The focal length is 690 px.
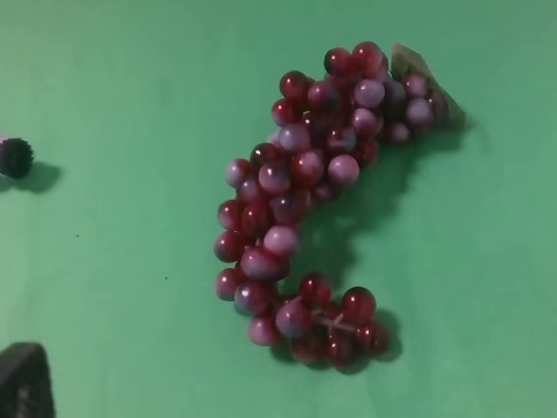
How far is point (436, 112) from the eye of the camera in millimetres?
441

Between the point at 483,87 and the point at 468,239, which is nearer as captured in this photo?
the point at 468,239

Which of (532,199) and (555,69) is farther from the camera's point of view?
(555,69)

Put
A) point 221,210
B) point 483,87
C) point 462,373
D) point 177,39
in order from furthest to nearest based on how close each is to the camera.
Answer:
point 177,39, point 483,87, point 221,210, point 462,373

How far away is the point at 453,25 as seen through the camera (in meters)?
0.538

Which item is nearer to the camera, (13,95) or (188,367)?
(188,367)

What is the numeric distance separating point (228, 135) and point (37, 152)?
0.453ft

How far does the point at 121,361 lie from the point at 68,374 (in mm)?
29

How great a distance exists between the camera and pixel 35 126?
1.713ft

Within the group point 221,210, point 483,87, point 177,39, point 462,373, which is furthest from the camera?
point 177,39

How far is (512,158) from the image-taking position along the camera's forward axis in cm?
44.6

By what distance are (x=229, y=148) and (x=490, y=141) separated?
17.6 cm

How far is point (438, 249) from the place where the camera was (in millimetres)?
408

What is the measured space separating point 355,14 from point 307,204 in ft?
0.768

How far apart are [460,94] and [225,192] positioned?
18.1 centimetres

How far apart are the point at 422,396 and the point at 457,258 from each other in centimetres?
8.8

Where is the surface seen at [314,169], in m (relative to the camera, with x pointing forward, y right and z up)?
(0.391, 0.021, 0.023)

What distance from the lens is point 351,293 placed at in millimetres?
369

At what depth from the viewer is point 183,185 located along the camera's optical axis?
18.39 inches

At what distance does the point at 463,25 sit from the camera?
536 millimetres

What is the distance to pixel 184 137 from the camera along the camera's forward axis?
1.629ft

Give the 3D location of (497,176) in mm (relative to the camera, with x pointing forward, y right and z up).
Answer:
(438, 138, 21)

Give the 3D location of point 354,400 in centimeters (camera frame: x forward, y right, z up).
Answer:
(35.7, 3.8, -9.7)
